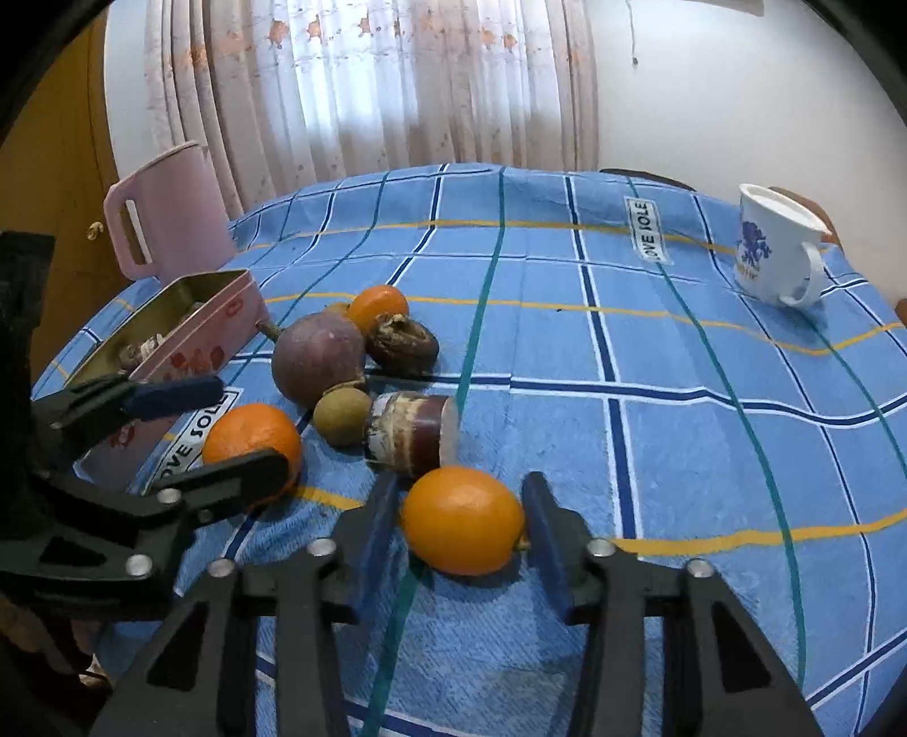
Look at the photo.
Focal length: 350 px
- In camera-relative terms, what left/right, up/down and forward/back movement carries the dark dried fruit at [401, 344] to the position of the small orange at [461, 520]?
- 2.9 cm to the right, 5.9 cm down and 7.6 cm back
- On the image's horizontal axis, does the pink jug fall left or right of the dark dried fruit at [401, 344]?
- left
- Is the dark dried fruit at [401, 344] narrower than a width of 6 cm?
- yes
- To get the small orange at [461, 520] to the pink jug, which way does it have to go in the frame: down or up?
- up
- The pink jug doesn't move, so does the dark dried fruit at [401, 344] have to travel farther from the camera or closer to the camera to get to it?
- farther
